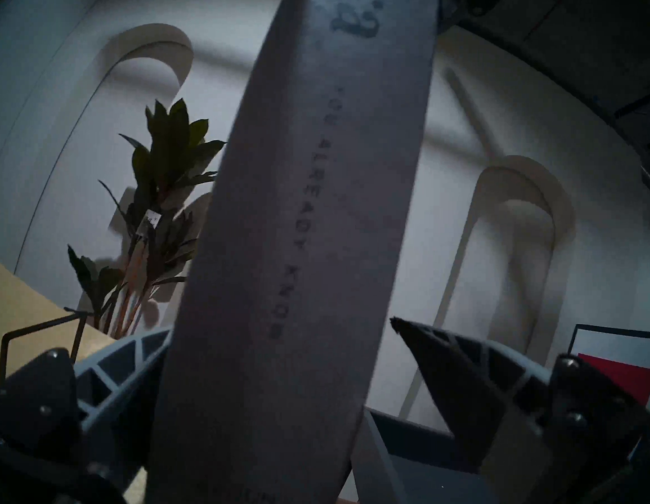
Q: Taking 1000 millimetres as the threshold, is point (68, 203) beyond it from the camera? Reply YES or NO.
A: YES
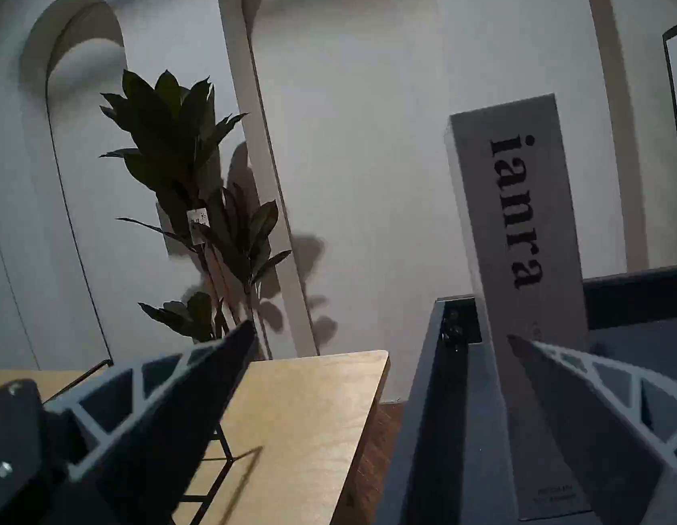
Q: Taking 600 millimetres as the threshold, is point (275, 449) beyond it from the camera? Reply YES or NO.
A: NO
